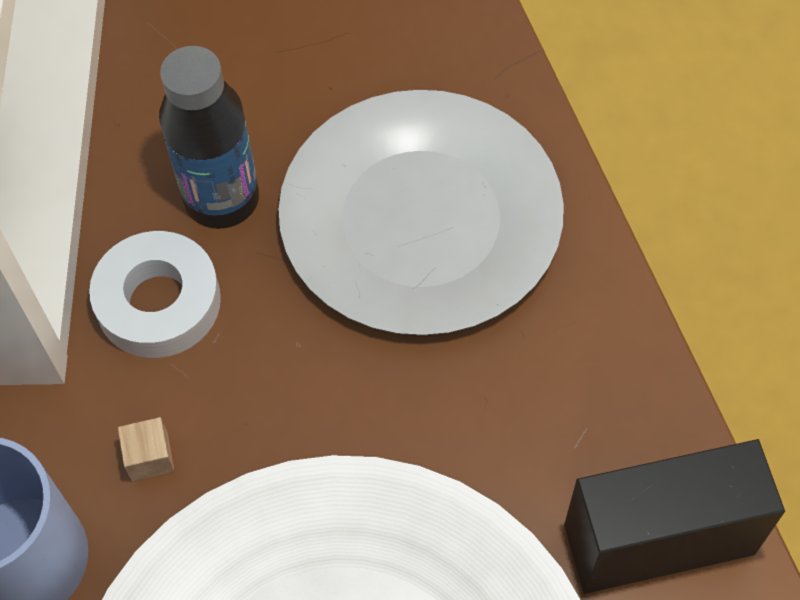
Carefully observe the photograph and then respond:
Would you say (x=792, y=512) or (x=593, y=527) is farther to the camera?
(x=792, y=512)

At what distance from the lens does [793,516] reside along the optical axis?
1.47m

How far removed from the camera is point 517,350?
75.9cm

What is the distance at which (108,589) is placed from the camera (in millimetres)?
684

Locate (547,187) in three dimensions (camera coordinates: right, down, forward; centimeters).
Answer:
(8.2, -6.3, 78.9)

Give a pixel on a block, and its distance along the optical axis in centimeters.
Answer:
(146, 449), 71.2 centimeters

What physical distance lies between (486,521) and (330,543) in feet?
0.26

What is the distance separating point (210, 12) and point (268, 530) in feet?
1.11

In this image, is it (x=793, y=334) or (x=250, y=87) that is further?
(x=793, y=334)

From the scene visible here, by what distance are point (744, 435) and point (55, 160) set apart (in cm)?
93.6

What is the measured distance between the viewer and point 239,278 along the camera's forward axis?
2.565 feet

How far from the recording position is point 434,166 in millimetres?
809

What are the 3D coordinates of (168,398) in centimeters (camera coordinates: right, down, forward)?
(-12.3, 5.2, 74.9)

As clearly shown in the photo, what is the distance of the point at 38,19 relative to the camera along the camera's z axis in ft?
2.77

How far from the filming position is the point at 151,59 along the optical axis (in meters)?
0.85

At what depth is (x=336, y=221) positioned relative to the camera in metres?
0.79

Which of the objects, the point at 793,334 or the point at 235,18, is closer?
the point at 235,18

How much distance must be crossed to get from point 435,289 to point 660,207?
92.4 cm
